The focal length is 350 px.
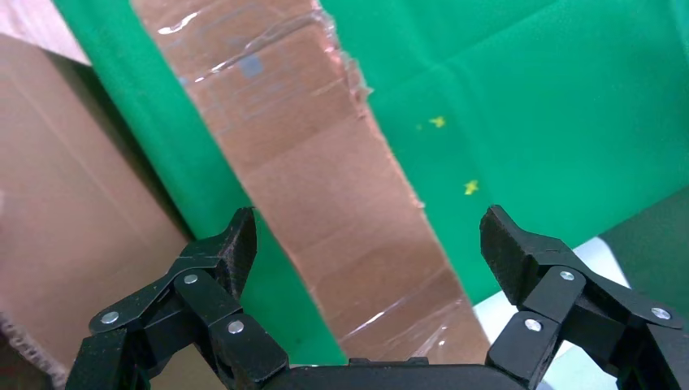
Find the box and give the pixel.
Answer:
(325, 187)

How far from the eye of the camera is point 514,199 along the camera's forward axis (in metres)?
0.411

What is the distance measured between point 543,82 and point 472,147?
0.105 metres

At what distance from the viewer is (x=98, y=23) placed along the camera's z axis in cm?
30.6

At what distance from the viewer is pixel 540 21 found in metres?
0.369

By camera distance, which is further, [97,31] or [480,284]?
[480,284]

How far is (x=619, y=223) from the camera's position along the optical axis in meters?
0.443

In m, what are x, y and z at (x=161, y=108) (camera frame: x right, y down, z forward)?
(-0.173, -0.086, 0.331)

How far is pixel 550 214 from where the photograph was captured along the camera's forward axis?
42.3 centimetres

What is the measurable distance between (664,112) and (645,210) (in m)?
0.123

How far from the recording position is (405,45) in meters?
0.353

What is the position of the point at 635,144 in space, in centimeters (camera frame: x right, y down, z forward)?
(34.9, -6.6, 42.1)

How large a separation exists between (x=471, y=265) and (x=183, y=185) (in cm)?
33.3

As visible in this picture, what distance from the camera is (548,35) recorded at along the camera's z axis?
374mm

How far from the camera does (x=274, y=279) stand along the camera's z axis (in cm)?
38.6

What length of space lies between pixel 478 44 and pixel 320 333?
0.362 m

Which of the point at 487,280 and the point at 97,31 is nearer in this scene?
the point at 97,31
